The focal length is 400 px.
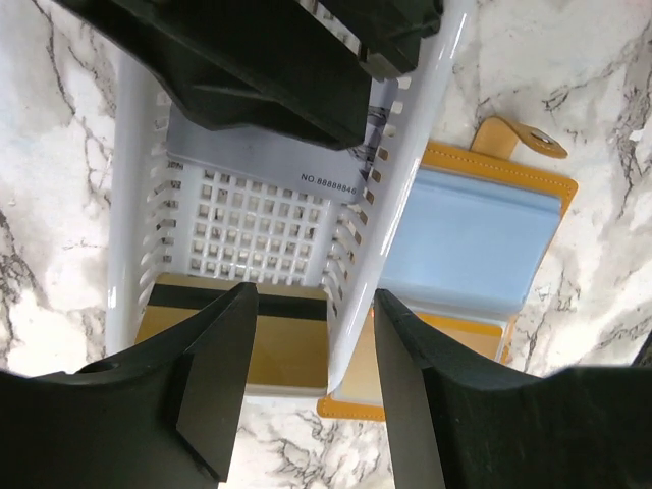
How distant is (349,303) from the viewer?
0.581 ft

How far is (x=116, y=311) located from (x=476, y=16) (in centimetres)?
21.1

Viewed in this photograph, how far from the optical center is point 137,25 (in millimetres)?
89

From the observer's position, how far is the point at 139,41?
0.094m

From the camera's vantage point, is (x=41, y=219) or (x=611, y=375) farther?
(x=41, y=219)

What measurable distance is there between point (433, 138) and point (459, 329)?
0.105 m

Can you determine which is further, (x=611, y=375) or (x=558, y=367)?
(x=558, y=367)

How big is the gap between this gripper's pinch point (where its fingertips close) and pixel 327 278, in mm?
55

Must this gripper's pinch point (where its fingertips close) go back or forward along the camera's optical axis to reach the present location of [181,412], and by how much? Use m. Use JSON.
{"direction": "back", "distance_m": 0.073}

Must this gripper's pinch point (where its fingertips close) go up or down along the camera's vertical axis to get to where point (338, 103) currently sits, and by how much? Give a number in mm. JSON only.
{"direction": "up", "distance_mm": 52}

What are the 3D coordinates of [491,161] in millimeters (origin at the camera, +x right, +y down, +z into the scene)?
(78, -42, 191)

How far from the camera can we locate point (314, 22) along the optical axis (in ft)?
0.279

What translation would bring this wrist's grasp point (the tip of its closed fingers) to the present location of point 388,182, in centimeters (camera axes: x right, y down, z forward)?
(3.0, -4.5, 1.1)

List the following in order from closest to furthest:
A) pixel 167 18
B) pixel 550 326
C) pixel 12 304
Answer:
pixel 167 18 < pixel 12 304 < pixel 550 326

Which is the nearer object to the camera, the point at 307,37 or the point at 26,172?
the point at 307,37

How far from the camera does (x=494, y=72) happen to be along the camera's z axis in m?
0.181

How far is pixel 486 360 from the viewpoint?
0.270 feet

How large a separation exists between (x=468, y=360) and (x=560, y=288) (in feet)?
0.615

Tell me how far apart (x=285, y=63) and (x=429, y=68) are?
8.8 centimetres

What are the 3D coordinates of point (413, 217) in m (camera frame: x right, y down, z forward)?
(0.041, -0.015, 0.193)

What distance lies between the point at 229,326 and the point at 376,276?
77 mm

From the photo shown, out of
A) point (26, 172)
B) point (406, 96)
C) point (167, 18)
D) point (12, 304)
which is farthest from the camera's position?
point (12, 304)

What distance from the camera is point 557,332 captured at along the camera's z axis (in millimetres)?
247

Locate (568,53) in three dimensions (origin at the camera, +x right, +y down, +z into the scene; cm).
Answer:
(11.1, -9.0, 18.2)

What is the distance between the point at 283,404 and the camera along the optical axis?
9.64 inches

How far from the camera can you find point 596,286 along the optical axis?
0.774 ft

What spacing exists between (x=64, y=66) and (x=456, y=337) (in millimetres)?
227
